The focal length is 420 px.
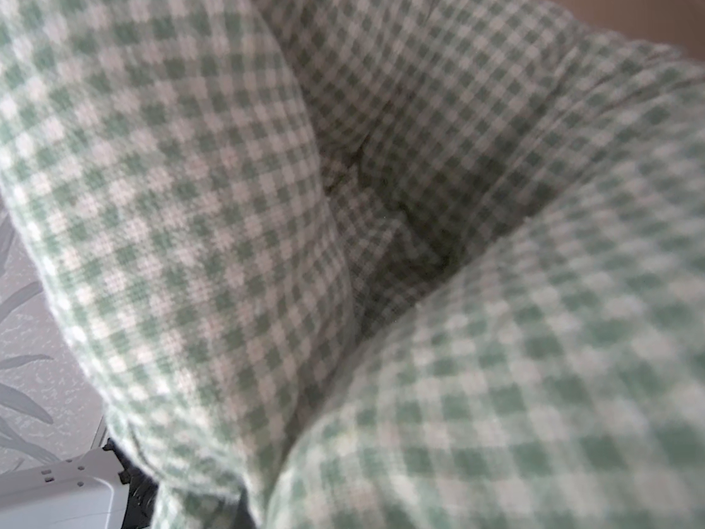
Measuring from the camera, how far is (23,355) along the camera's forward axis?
582mm

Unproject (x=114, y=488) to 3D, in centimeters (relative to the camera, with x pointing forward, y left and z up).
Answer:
(37.2, 22.7, -19.9)

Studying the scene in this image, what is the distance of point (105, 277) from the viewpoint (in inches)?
2.84

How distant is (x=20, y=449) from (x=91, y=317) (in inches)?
31.29

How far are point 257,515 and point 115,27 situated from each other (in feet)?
0.283

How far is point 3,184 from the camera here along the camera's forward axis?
70 millimetres

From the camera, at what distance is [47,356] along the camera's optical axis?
60.9 centimetres

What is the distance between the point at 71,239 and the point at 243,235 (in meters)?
0.032

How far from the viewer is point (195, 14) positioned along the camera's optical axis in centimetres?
7.5

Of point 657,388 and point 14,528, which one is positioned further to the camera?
point 14,528

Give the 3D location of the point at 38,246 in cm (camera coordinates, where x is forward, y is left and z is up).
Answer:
(7.2, 6.0, 0.3)

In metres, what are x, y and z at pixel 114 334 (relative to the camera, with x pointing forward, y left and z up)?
(0.075, 0.046, -0.012)

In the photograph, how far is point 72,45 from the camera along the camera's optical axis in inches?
2.59

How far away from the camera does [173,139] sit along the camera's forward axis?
7.3cm

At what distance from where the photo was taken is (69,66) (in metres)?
0.066

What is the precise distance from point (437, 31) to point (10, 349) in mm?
718

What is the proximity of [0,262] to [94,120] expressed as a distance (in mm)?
639

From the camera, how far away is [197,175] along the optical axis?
7.5cm

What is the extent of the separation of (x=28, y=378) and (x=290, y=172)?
2.421 ft
